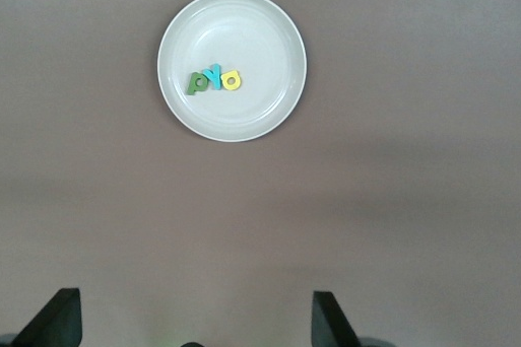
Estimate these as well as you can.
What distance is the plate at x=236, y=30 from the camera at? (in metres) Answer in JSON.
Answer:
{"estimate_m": 0.526}
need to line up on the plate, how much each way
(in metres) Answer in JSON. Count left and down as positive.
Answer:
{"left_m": -0.028, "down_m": -0.185}
